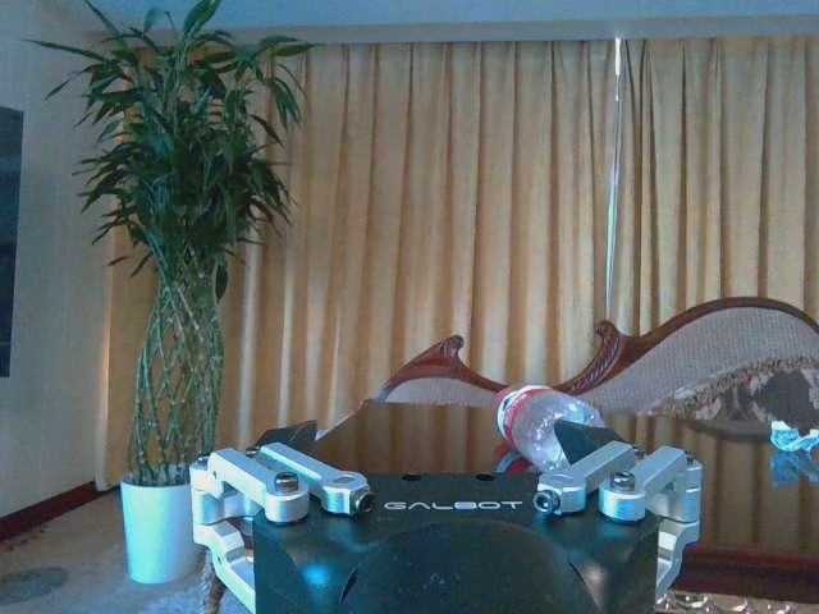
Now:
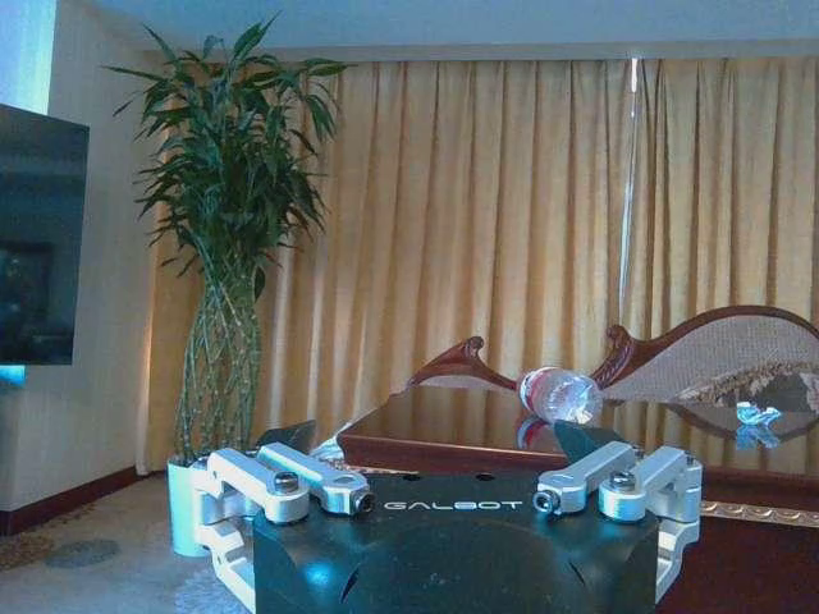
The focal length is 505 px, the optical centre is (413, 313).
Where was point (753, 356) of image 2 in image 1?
[749, 351]
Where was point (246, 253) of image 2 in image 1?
[204, 250]
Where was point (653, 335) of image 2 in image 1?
[642, 331]
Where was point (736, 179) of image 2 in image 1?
[725, 165]
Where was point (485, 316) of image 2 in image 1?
[466, 313]
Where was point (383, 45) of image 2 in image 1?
[352, 25]
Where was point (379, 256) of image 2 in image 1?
[352, 251]
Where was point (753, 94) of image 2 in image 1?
[741, 75]
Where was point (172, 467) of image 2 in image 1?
[125, 486]
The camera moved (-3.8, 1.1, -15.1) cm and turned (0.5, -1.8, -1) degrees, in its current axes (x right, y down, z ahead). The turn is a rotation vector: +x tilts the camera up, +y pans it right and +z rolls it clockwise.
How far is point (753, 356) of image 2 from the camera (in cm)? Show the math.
Match in image 1: (749, 351)
Lens distortion: small
With the camera's turn undone = (749, 351) rotated by (-0.5, 1.8, 1) degrees = (772, 362)
Shift in x = 772 - 753 = 19 px
Pixels from centre = 772 - 413 = 359 px
Depth = (focal length * move right - pixels from centre * move ahead) / shift = (505 * (-3.8) - 359 * (-15.1)) / 19 = (-1919 - (-5420.9)) / 19 = 3501.9 / 19 = 184.3 cm
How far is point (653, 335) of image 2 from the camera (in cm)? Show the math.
Match in image 1: (642, 331)
Lens distortion: small
With the camera's turn undone = (642, 331) rotated by (-0.5, 1.8, 1) degrees = (661, 340)
Shift in x = 661 - 653 = 8 px, too small to triangulate
Depth ~ 244.4 cm
